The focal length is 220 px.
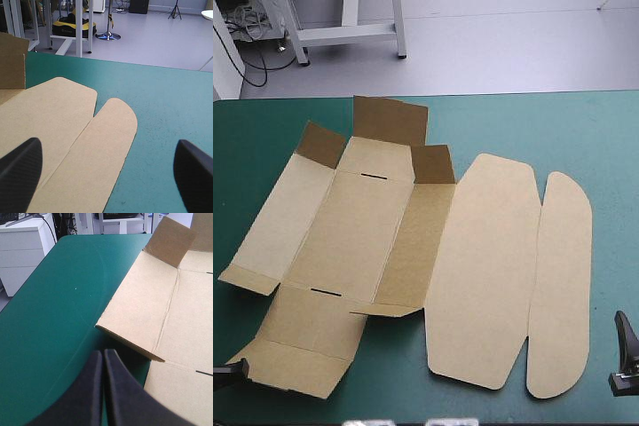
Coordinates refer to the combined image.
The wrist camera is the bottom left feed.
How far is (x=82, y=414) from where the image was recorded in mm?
65

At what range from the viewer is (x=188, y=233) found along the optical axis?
39.5 centimetres

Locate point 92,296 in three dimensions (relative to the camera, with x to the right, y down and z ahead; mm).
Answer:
(-31, -50, 464)

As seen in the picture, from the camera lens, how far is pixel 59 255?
2.054 ft

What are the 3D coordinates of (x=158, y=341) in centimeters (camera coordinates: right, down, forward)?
(8.1, 3.4, 35.1)

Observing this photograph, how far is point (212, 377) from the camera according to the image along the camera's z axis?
0.304 metres

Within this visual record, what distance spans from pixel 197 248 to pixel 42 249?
1301mm

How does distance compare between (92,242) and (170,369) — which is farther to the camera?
(92,242)

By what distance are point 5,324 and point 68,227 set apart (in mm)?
2092

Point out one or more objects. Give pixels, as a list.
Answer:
- cover [137, 302]

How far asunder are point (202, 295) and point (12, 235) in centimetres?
145.9

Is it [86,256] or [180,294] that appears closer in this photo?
[180,294]

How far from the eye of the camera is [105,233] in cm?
287.2

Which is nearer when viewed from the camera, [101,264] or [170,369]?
[170,369]

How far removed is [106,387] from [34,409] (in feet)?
0.745

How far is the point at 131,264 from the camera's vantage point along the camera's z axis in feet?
1.826

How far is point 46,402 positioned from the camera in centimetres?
29.2

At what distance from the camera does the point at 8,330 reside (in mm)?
399
